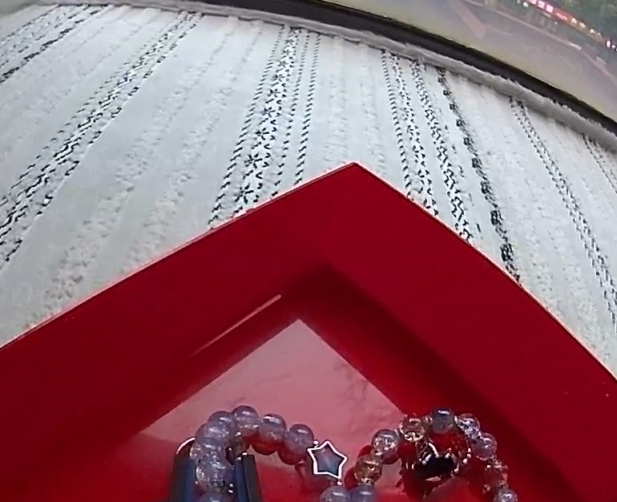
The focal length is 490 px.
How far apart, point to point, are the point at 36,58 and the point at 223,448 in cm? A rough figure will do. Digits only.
36
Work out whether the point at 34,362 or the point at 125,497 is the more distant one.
point at 125,497
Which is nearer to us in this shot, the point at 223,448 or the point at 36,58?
point at 223,448
